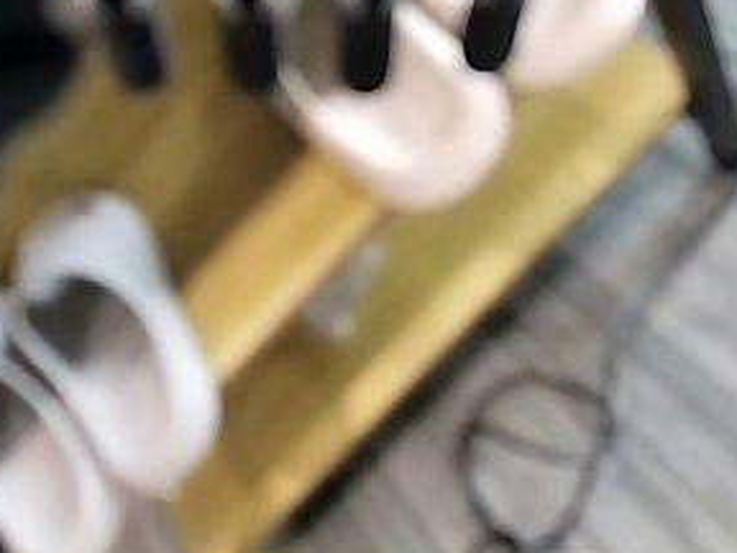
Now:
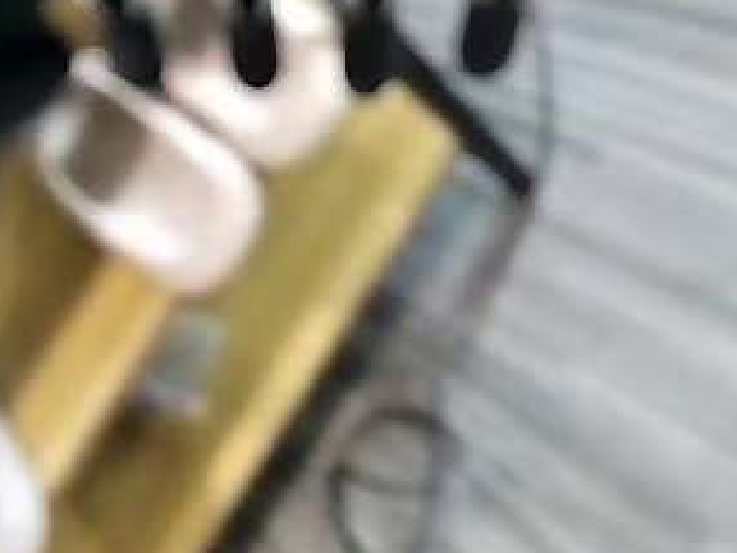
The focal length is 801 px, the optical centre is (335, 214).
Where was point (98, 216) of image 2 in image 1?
[318, 113]
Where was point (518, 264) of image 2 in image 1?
[711, 244]
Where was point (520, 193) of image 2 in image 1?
[727, 168]
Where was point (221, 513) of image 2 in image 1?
[347, 440]
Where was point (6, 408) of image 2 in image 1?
[182, 292]
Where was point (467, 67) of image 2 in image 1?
moved
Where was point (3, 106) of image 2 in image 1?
on the gripper
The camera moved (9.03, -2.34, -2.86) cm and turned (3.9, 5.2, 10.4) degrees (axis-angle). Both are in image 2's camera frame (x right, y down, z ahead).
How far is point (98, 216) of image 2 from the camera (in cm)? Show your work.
In image 1: (318, 113)
Lens distortion: small
With the camera's turn undone = (318, 113) rotated by (-3.9, -5.2, -10.4) degrees = (233, 179)
Parallax in x = 233 - 98 = 135 px
Pixels from centre = 233 - 335 = -102 px
Depth = (focal length * move right - pixels from centre * move ahead) / parallax = (801 * 9.03 - (-102) * (-2.86)) / 135 = (7233.03 - 291.72) / 135 = 6941.31 / 135 = 51.4 cm
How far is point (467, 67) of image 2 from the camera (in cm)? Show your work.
In image 1: it moved, so can't triangulate
Depth ~ 16.1 cm
